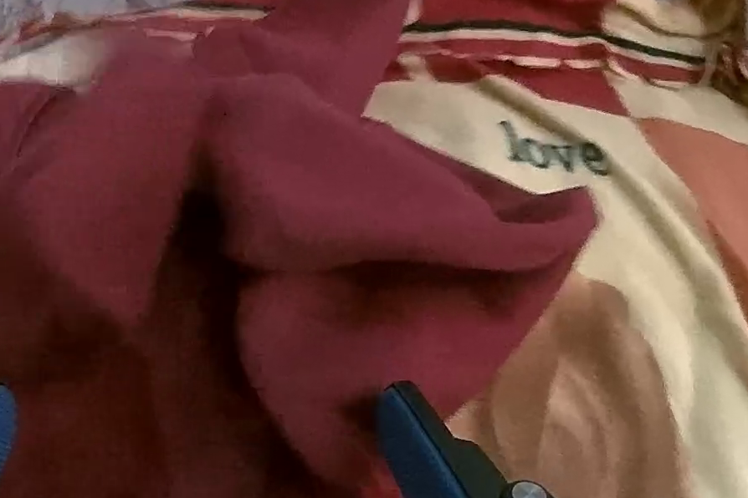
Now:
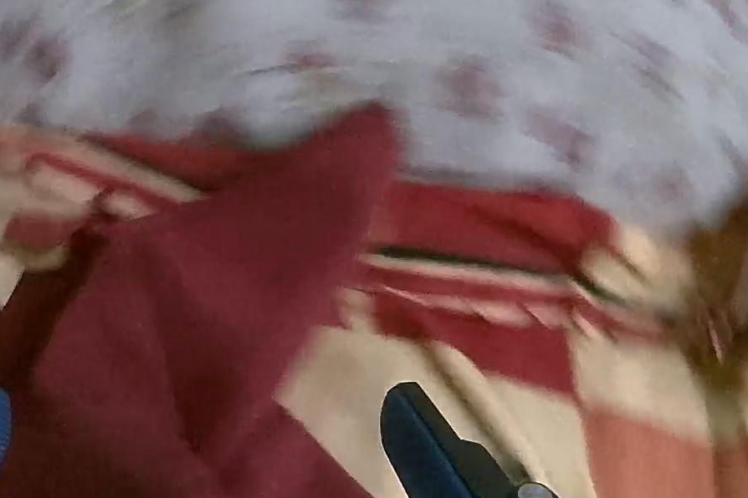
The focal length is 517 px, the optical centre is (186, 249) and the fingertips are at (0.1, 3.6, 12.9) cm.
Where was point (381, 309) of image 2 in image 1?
[433, 64]
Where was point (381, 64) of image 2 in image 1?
out of view
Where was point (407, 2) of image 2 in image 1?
out of view
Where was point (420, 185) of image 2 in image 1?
out of view
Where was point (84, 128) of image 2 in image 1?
out of view
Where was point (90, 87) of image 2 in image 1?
out of view
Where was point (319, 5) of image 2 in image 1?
out of view
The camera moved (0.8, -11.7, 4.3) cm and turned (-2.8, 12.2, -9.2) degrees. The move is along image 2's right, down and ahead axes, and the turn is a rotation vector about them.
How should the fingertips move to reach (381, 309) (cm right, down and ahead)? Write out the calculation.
Same point in image 1: (433, 64)
Lens distortion: too large to triangulate
Depth ≈ 21.6 cm
Right of the camera ≈ 8.6 cm
Down from the camera ≈ 2.7 cm
Offset = (right, down, depth) - fingertips = (8.6, 2.7, 21.6) - (0.1, 3.6, 12.9) = (8.5, -0.9, 8.7) cm
Is that point where the fingertips would close? no
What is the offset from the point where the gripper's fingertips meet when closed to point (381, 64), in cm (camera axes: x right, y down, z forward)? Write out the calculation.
Same point in image 1: out of view, so can't triangulate
Depth ≈ 20.2 cm
Right of the camera ≈ 8.4 cm
Down from the camera ≈ -8.0 cm
Offset = (right, down, depth) - fingertips = (8.4, -8.0, 20.2) - (0.1, 3.6, 12.9) = (8.3, -11.6, 7.3) cm
Is that point where the fingertips would close? no
